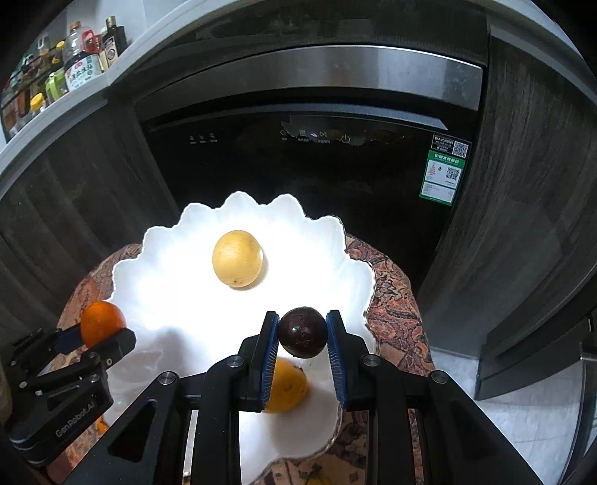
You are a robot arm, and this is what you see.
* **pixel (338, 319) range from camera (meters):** 0.106
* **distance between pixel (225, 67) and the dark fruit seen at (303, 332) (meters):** 0.319
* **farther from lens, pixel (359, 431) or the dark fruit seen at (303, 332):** pixel (359, 431)
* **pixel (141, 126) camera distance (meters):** 0.355
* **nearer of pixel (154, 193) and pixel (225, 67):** pixel (225, 67)
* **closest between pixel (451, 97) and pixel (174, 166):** pixel (451, 97)
